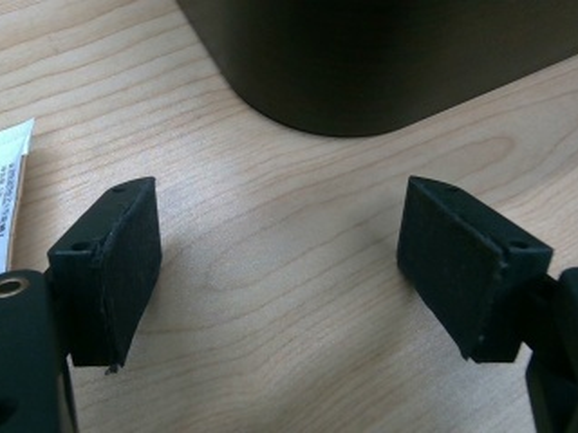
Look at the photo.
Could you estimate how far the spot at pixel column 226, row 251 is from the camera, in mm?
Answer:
105 millimetres.
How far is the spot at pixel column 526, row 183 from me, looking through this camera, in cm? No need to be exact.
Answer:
12 centimetres.
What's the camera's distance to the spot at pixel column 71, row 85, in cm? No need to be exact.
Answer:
12 centimetres.
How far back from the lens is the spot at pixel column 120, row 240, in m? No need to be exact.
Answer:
0.07 metres.
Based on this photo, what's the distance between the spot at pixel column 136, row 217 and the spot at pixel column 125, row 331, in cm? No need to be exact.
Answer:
2 centimetres.
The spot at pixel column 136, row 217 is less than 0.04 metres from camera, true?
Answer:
No.
